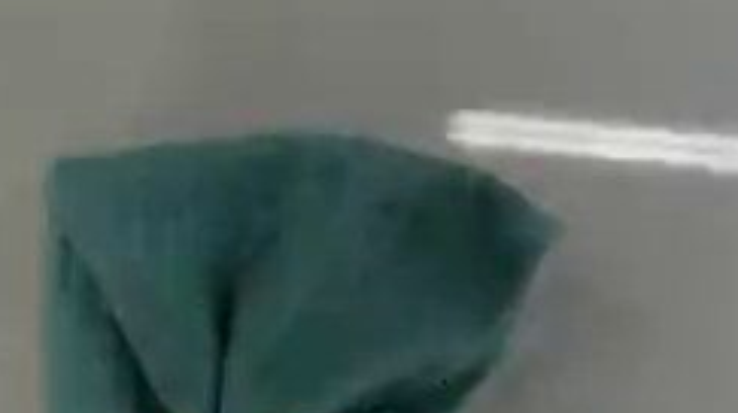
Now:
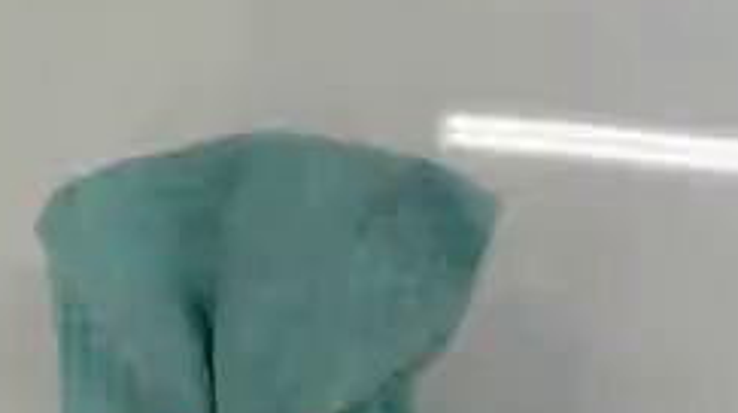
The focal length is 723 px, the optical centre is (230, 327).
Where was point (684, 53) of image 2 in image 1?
out of view
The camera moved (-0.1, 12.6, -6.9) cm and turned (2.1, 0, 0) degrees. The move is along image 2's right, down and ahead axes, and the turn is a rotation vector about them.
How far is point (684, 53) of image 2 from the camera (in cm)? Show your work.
In image 1: out of view, so can't triangulate
Estimated depth ≈ 28.0 cm
